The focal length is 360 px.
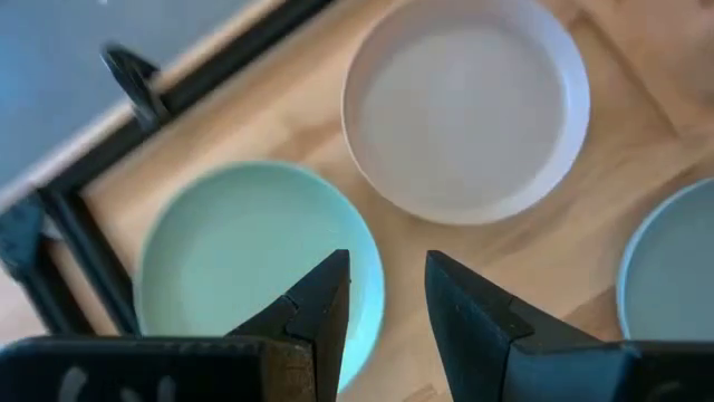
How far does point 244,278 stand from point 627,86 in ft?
1.140

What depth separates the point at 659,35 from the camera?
28.1 cm

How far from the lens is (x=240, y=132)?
0.313 m

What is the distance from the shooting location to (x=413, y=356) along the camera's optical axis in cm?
29.3

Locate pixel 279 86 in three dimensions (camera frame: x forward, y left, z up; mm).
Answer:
(310, 69, 101)

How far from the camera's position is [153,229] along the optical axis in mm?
287

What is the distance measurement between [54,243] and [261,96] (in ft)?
0.744

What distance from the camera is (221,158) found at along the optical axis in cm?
31.4

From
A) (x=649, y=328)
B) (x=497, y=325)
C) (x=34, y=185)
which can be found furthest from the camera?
(x=34, y=185)

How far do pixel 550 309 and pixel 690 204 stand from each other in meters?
0.128

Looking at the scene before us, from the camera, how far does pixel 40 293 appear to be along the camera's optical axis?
307mm

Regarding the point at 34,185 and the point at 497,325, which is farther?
the point at 34,185

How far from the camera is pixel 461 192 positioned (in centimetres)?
29.3

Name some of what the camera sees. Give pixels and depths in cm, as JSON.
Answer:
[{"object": "mint plate", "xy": [251, 246], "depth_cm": 30.7}, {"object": "pale pink plate", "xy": [463, 106], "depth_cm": 29.4}]

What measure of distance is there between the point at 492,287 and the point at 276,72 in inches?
11.21

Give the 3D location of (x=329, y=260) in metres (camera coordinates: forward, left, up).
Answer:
(0.095, 0.008, -0.015)

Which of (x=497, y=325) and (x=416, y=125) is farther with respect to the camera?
(x=416, y=125)

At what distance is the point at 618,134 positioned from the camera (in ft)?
0.927
